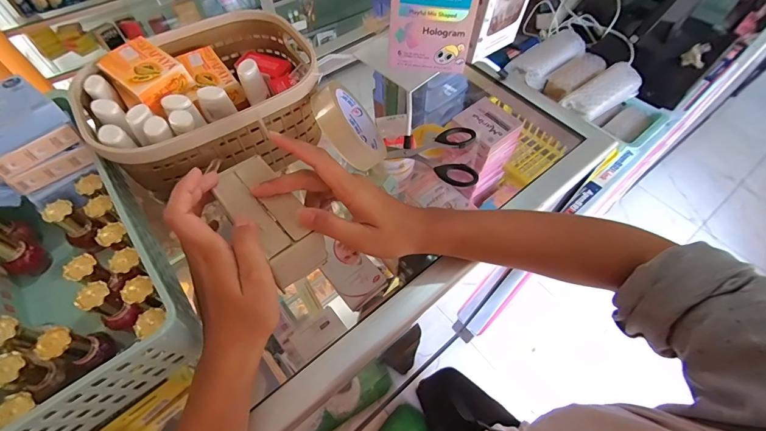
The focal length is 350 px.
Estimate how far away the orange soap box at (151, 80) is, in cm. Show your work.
Opposite edges: (115, 49), (163, 115)
Real span ≈ 8.0 cm
Apparent span = √((163 − 115)² + (115 − 49)²) = 82 px
Depth = focal length × real span ÷ apparent span = 350 × 8.0 ÷ 82 = 34.1 cm
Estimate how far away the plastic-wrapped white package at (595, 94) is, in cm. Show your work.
Opposite edges: (576, 112), (637, 71)
Real span ≈ 14.1 cm
Apparent span = √((637 − 576)² + (112 − 71)²) = 73 px
Depth = focal length × real span ÷ apparent span = 350 × 14.1 ÷ 73 = 67.6 cm
